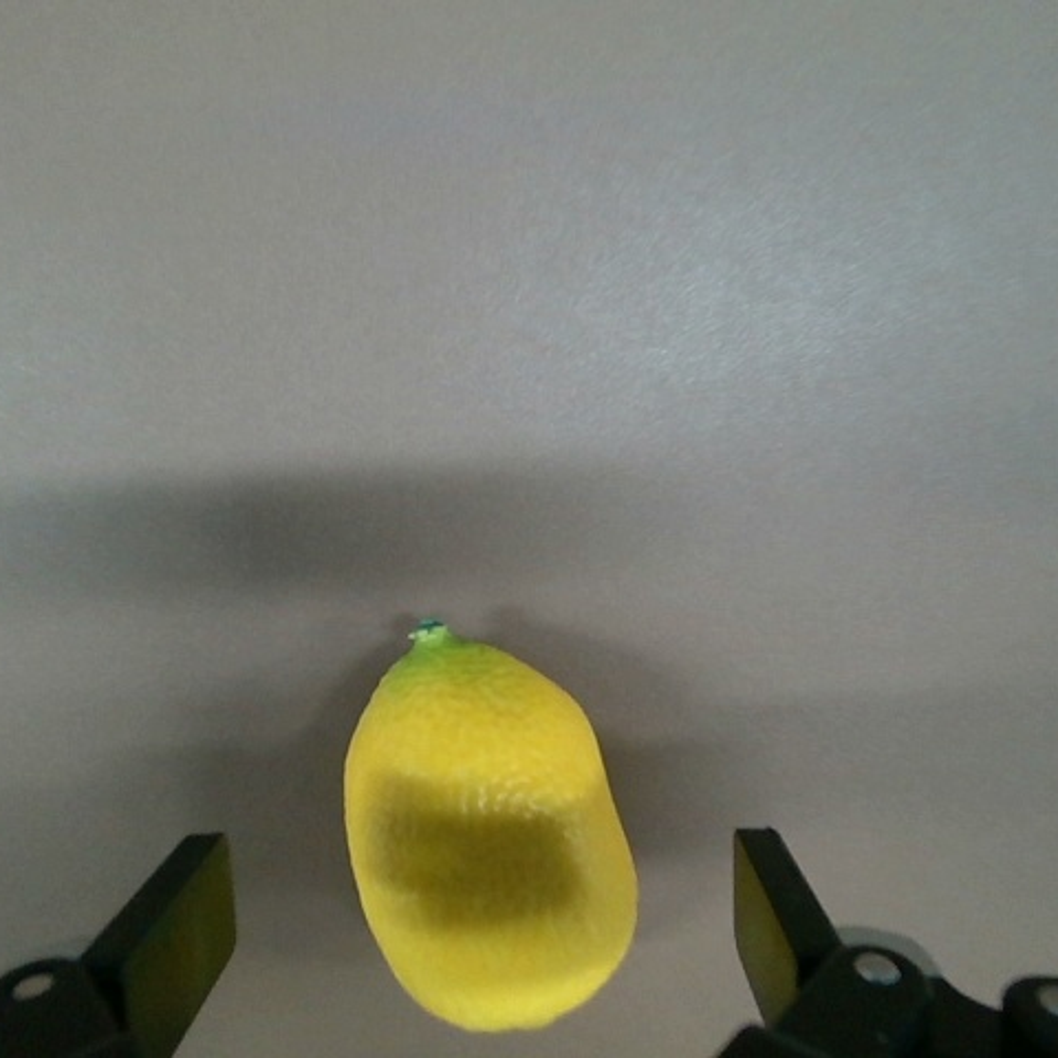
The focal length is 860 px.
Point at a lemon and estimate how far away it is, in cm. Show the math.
Position in the image: (488, 847)
Opposite edges: (352, 863), (607, 787)
Span in pixels = sqrt((607 - 352)^2 + (863 - 787)^2) = 266 px
Actual span ≈ 5.6 cm
Distance from the camera = focal length * actual span / span in pixels = 860 * 5.6 / 266 = 18.1 cm
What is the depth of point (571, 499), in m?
0.214
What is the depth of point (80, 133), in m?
0.201
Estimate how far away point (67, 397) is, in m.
0.210
